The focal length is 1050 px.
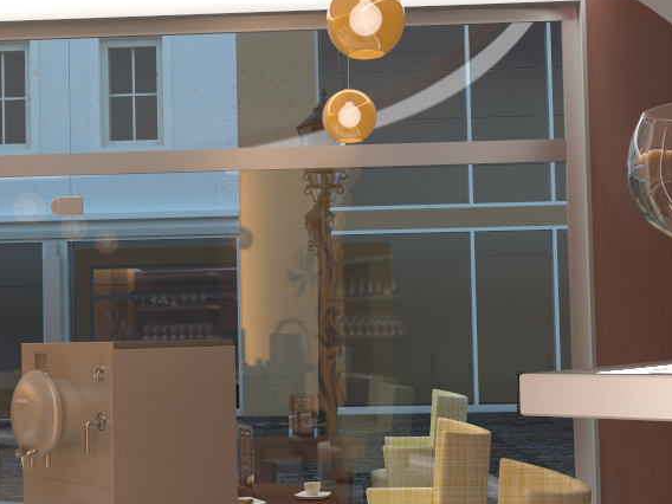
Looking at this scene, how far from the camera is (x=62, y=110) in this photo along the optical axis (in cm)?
677

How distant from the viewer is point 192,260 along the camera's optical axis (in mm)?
6713

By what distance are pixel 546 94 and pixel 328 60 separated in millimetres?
1402

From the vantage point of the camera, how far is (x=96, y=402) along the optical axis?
1582 millimetres

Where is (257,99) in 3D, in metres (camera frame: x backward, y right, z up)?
(-6.81, -0.51, 0.98)

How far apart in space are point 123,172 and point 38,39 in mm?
1044

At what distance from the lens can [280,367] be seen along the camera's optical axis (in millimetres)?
6677

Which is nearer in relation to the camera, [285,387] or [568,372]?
[568,372]

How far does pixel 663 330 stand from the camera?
5357 millimetres

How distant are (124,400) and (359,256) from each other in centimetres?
519

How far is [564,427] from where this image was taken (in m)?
6.68

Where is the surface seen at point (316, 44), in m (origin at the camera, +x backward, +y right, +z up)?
(-6.84, -0.13, 1.34)

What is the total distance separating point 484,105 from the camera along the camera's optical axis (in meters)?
6.83

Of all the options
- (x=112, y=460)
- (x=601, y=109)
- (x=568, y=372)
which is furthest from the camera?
(x=601, y=109)

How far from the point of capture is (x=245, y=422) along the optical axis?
6.64 metres

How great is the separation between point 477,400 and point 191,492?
204 inches

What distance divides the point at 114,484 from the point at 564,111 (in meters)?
5.72

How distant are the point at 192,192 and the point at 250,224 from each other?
0.43 m

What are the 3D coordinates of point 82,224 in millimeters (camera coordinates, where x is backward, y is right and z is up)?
(-6717, -1645, 181)

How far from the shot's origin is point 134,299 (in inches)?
263

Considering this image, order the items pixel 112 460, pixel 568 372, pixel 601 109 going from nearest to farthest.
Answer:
pixel 568 372, pixel 112 460, pixel 601 109

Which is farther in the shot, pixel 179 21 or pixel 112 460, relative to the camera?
pixel 179 21

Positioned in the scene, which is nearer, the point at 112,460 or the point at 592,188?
the point at 112,460
